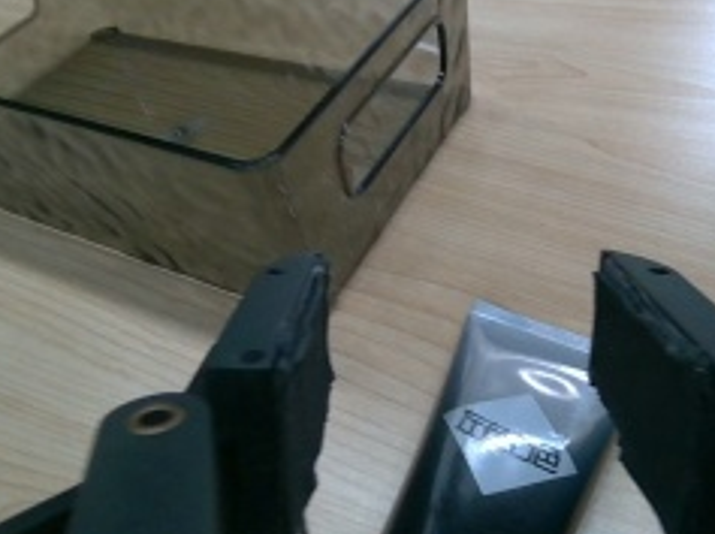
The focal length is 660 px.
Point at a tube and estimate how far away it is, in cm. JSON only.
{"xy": [493, 487], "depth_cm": 17.4}
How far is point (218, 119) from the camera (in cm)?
33.6
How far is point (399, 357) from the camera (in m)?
0.228
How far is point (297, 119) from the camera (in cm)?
32.7
